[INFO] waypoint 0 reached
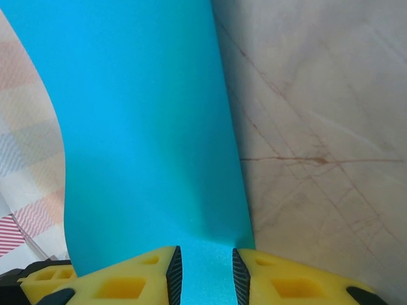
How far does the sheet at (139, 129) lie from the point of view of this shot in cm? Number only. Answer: 8.9
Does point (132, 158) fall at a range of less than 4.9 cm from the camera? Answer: no
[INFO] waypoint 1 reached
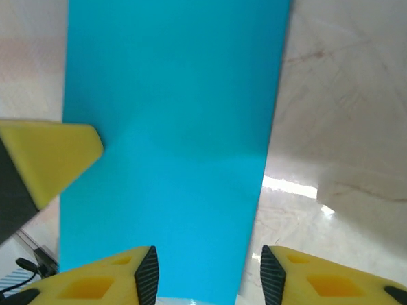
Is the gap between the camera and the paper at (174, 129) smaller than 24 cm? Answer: yes
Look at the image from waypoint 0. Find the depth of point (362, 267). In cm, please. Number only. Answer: 6.1
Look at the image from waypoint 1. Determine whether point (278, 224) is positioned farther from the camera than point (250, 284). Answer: no
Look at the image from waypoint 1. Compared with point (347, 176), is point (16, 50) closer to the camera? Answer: no
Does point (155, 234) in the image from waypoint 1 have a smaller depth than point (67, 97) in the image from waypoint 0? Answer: no
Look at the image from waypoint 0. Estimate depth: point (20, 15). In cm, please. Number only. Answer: 9.9
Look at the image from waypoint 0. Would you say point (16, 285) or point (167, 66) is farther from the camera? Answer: point (16, 285)
